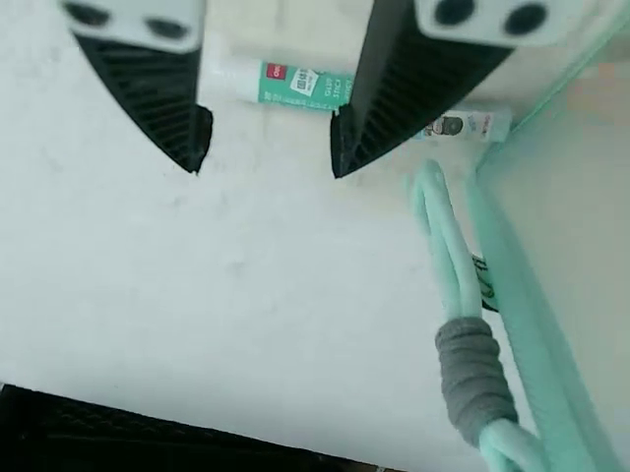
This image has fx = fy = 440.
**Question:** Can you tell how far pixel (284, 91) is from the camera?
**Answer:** Approximately 21.5 cm

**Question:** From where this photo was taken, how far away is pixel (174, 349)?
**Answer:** Approximately 32.3 cm

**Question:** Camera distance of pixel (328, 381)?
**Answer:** Approximately 34.2 cm

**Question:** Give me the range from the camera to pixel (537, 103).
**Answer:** Approximately 22.7 cm

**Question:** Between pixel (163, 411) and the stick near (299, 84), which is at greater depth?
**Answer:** Pixel (163, 411)

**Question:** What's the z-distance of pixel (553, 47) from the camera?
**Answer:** Approximately 21.4 cm

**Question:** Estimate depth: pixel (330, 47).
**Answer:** Approximately 21.7 cm

